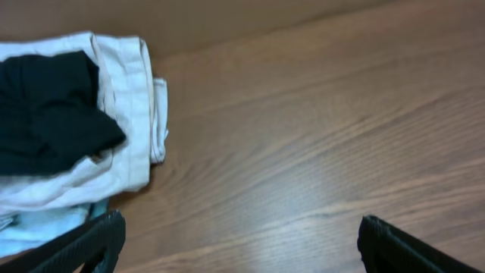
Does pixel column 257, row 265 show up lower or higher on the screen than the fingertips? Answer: lower
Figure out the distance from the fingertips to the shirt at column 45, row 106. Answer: 334 mm
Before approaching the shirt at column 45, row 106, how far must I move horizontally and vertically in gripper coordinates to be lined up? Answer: 249 mm left, then 28 mm down
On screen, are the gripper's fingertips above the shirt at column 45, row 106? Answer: no
